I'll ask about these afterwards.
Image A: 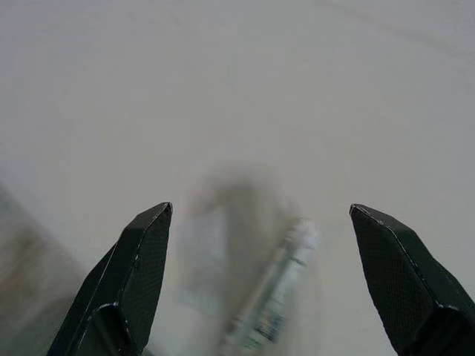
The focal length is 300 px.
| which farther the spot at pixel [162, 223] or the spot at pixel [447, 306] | the spot at pixel [162, 223] |
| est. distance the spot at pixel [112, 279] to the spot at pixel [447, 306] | 74 mm |
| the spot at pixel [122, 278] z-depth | 70 mm |
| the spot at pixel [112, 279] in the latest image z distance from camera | 70 mm |
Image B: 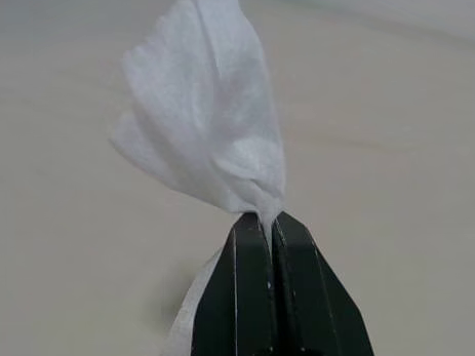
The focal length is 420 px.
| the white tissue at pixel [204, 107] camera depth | 106 mm |
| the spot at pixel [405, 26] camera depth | 835 mm |
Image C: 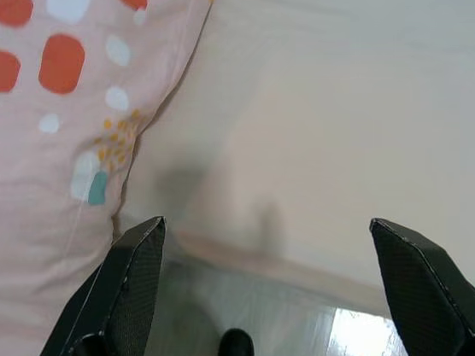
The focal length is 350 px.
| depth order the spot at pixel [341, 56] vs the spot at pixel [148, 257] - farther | the spot at pixel [341, 56] |
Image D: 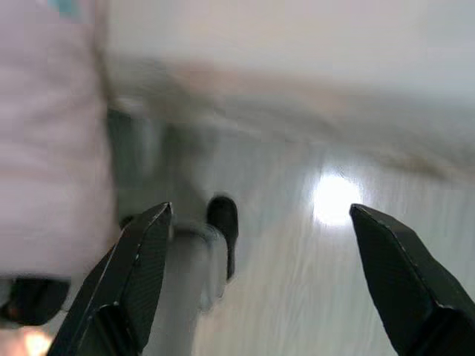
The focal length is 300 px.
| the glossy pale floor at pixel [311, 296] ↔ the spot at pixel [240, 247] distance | 173 mm |
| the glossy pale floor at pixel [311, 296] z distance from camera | 607 mm |
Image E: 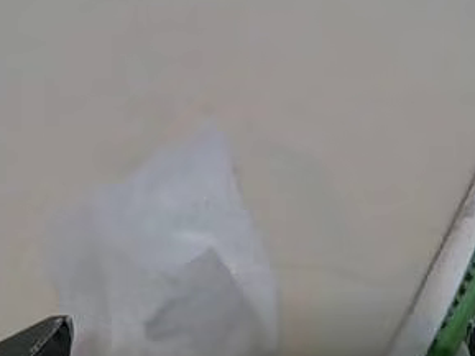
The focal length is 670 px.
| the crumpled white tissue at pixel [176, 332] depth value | 145 mm |
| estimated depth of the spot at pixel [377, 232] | 161 mm |
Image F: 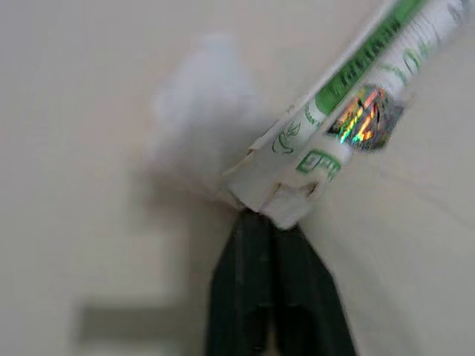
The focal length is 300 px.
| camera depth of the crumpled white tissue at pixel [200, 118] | 102 mm |
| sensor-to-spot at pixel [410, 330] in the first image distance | 72 mm |
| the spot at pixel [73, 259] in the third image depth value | 269 mm |
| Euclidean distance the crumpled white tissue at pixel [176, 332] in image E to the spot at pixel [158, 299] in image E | 9 mm |
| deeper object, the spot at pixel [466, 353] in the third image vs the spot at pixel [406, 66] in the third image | the spot at pixel [406, 66] in the third image |
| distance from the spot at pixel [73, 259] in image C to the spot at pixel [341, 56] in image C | 290 mm |
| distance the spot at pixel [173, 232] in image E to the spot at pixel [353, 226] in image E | 44 mm |
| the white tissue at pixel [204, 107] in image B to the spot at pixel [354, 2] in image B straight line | 831 mm |
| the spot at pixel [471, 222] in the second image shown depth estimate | 396 mm |
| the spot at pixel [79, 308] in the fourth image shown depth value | 66 mm |
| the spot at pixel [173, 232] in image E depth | 160 mm |
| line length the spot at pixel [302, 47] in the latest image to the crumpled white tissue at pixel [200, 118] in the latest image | 50 mm |
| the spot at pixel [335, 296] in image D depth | 595 mm |
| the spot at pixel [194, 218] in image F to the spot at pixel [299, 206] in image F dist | 34 mm |
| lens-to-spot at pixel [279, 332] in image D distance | 622 mm |
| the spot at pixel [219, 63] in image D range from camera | 232 mm |
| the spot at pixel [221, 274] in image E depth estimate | 152 mm |
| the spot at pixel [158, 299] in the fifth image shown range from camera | 150 mm |
